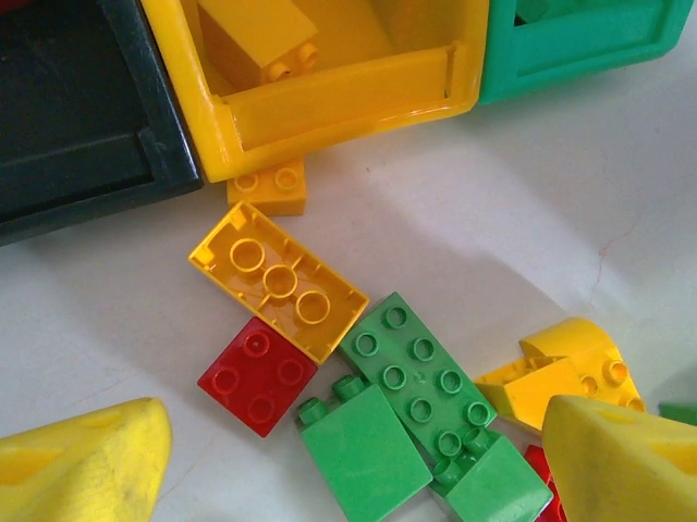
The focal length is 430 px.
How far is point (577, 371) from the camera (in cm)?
17.7
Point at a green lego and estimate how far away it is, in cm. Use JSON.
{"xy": [368, 461], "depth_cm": 14.4}
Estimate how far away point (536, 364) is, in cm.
18.6
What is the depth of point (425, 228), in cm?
20.2
